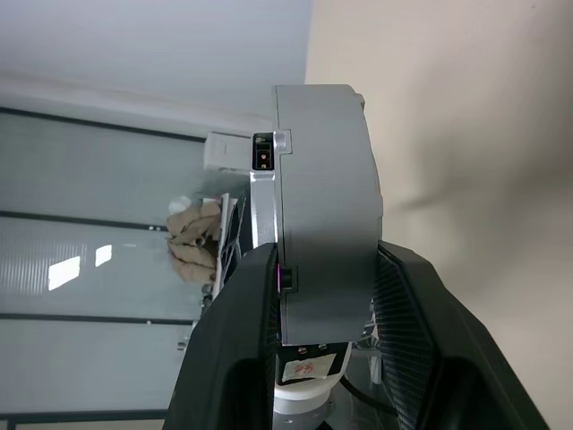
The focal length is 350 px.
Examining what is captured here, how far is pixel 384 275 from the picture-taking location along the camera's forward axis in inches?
3.33

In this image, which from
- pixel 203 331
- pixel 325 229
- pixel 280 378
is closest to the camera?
pixel 203 331

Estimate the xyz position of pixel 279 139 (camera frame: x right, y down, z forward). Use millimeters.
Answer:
(-2, -22, 98)

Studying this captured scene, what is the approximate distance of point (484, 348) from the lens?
0.063 m

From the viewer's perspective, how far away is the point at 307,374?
191 millimetres

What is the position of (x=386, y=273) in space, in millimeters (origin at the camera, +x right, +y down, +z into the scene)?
(24, 14, 84)

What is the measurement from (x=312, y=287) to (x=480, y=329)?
0.134 ft

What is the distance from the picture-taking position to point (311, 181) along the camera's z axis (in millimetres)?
92

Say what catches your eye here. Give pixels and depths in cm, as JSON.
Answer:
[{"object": "lid", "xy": [262, 202], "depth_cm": 10.8}]

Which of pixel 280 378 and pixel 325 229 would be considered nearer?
pixel 325 229

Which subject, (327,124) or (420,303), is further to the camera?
(327,124)

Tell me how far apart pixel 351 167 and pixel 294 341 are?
0.053 meters

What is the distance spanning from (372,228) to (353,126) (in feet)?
0.104

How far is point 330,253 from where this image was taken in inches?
3.53

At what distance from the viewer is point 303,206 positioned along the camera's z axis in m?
0.090

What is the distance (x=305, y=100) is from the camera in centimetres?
10.7

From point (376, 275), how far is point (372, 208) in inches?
0.70

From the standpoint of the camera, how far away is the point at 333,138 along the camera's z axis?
0.323 feet
